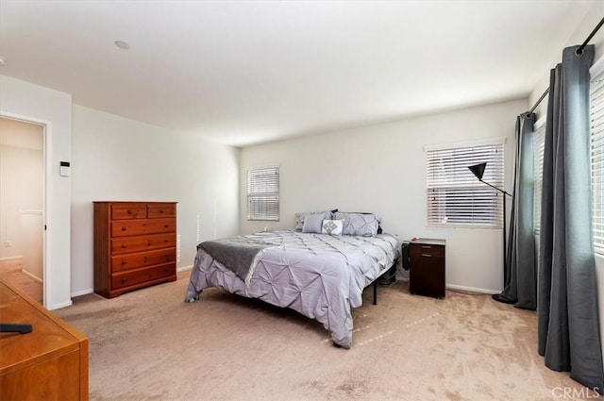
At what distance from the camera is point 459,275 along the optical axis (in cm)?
375

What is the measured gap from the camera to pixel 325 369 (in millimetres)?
1944

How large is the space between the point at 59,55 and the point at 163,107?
4.14 feet

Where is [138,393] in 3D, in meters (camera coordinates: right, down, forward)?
(-1.01, 1.20, 1.69)

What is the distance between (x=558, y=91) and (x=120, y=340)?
4.02 m

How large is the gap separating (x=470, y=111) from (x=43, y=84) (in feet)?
16.9

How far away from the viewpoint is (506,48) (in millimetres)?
2318

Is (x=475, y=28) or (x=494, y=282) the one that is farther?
(x=494, y=282)

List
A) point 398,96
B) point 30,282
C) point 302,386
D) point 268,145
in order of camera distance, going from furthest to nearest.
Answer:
1. point 268,145
2. point 30,282
3. point 398,96
4. point 302,386

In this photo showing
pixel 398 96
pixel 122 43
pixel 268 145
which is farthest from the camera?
pixel 268 145

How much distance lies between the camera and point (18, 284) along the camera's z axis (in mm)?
3910

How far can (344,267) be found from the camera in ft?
7.73

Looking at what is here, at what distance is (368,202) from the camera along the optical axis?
4.44m

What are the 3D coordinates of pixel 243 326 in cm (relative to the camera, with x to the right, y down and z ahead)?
(-56, 121, 261)

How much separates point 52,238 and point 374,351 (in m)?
3.65

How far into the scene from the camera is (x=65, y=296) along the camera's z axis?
3223 millimetres

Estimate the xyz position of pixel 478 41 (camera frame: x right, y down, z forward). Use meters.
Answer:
(1.42, -1.29, 2.20)

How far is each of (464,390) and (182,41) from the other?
3197 millimetres

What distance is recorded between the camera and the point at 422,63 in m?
2.54

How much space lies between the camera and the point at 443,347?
2223 millimetres

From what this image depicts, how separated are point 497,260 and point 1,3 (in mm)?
5249

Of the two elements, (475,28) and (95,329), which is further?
(95,329)
